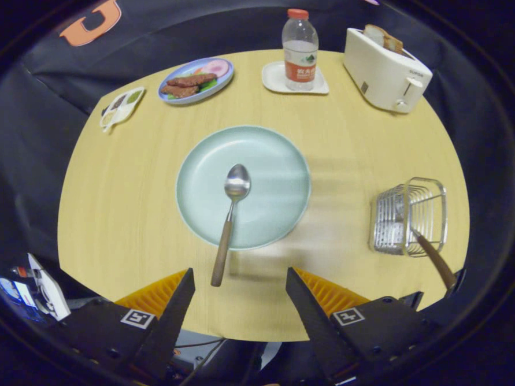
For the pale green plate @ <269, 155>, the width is 20.3 cm.
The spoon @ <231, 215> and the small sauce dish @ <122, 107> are 50.5 cm apart.
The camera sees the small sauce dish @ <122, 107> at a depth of 41.5 cm.
